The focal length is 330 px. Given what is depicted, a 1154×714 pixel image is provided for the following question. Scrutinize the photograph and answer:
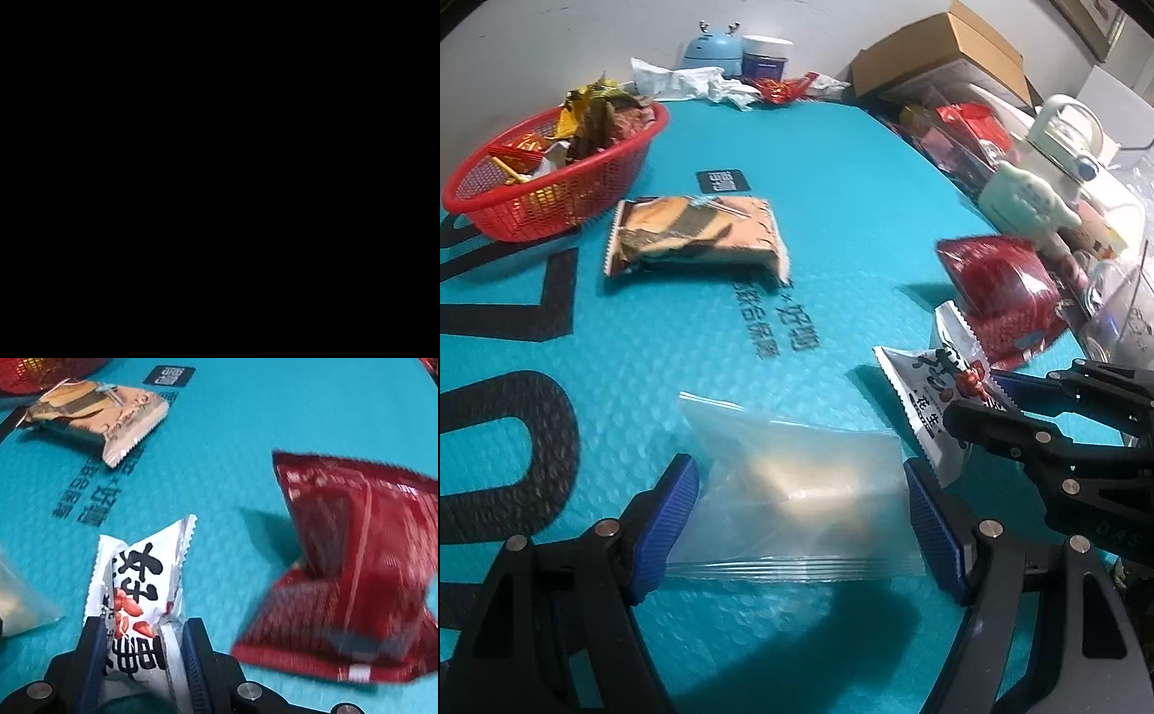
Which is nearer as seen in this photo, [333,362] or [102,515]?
[102,515]

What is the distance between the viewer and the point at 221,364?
27.2 centimetres

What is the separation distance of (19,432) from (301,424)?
8.59 inches

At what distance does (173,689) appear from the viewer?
100 millimetres

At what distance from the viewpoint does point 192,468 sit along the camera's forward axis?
19.5 cm

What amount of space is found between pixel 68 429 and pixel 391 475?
0.186m

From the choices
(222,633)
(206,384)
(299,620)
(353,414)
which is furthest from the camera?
(206,384)

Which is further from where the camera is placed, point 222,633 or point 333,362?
point 333,362

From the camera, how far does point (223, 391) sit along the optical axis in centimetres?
24.5

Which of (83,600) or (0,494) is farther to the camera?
(0,494)

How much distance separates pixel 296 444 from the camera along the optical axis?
0.208 metres

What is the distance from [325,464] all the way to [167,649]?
95mm

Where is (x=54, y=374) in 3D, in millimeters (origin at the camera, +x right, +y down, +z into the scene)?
(-136, -144, 239)

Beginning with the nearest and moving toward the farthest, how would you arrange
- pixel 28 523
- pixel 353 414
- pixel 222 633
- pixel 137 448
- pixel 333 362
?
pixel 222 633, pixel 28 523, pixel 137 448, pixel 353 414, pixel 333 362

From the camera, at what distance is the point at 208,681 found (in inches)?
3.34

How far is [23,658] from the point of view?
0.127 metres

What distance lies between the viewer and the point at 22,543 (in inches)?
6.42

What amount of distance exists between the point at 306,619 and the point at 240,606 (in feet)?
0.127

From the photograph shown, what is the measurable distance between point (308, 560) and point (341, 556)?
2.4cm

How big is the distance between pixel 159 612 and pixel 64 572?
0.075 metres

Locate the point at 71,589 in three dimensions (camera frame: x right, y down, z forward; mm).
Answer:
(-71, 27, 149)

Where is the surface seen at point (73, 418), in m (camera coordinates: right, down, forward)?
(-0.091, -0.078, 0.190)

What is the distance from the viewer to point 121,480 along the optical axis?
0.190 m
